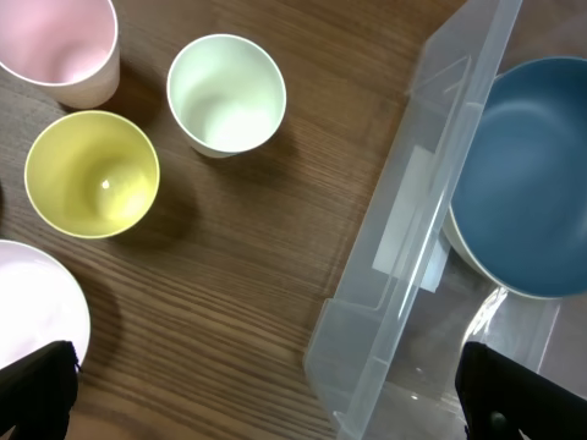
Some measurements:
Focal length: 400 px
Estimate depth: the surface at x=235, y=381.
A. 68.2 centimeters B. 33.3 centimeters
B
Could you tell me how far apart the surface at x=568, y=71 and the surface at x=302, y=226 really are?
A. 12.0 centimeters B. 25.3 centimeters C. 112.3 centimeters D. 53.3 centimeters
B
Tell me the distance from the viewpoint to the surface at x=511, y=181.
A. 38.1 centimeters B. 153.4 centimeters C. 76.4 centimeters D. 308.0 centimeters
A
